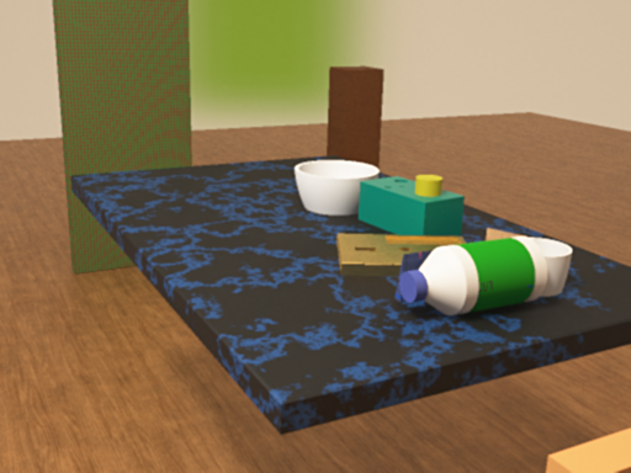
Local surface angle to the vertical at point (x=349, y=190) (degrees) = 11
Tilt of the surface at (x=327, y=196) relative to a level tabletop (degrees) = 75
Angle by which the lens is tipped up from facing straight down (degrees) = 73
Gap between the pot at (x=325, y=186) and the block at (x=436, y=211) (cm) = 1.0
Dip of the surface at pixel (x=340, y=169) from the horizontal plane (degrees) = 82
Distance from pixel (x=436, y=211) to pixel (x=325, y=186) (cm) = 17.5
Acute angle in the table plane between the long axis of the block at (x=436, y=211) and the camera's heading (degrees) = 35
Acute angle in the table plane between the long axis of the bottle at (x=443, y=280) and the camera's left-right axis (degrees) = 26
